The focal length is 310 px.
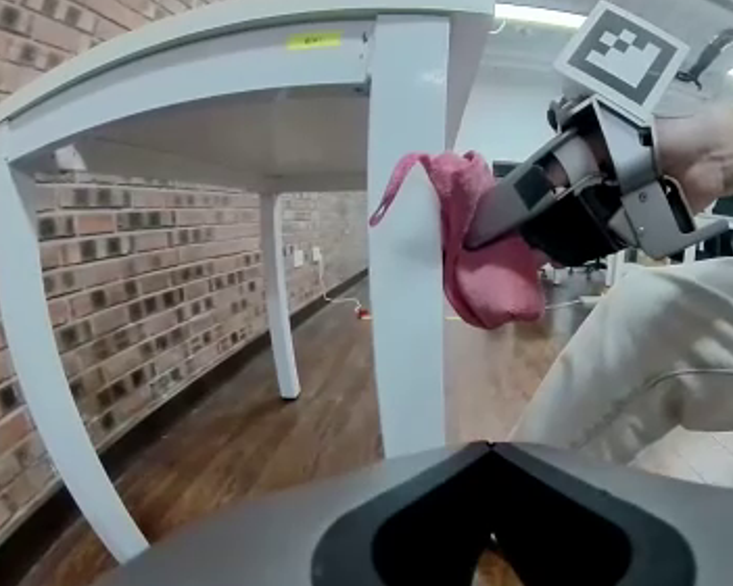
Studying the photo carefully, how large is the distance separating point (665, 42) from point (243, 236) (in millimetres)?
1475

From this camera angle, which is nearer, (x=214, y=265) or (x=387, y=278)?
(x=387, y=278)

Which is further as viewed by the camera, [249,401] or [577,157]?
[249,401]

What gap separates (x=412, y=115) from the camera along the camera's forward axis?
183 millimetres

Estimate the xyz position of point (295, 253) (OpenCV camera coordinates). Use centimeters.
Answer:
(-40.6, -22.2, 187.5)

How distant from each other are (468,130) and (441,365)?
3.77 metres

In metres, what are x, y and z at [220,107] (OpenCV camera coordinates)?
(-0.126, -0.144, 0.241)

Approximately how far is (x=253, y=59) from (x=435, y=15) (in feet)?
0.42

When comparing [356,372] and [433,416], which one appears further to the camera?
[356,372]

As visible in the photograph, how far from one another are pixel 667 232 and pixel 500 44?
13.595 feet

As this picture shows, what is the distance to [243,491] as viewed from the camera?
0.71 metres

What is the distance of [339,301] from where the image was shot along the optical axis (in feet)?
7.95

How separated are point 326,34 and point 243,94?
0.07 m

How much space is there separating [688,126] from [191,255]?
1.27 m

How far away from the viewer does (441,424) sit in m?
0.23

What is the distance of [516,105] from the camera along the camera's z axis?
305.1cm

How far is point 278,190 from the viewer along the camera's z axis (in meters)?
0.98

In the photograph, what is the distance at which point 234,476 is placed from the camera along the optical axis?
0.76m

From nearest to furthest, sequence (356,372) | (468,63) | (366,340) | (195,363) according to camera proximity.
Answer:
(468,63), (195,363), (356,372), (366,340)

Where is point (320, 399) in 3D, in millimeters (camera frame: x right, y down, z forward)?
(-168, 361, 1103)

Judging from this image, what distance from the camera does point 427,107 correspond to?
181mm

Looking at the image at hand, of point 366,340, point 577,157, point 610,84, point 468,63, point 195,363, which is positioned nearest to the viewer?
point 610,84

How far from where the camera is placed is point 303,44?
192 millimetres
